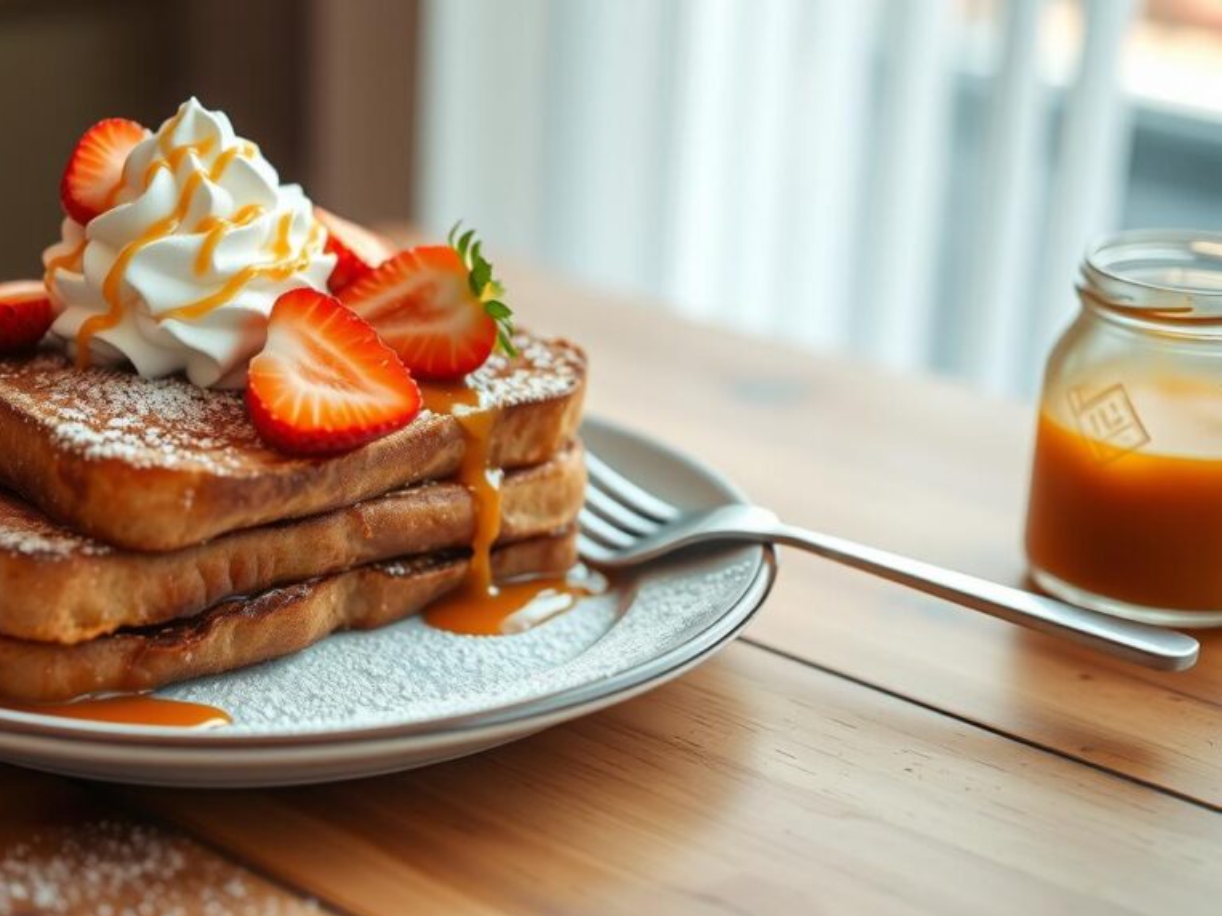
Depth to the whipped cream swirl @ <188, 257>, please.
Around 0.609 meters.

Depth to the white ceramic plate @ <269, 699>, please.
Around 0.564 meters.

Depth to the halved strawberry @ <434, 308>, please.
Around 0.611 meters.

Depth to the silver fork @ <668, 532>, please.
Around 0.629 meters.

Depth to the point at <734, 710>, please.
Around 0.579 meters.

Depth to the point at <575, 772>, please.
Around 0.551 meters.

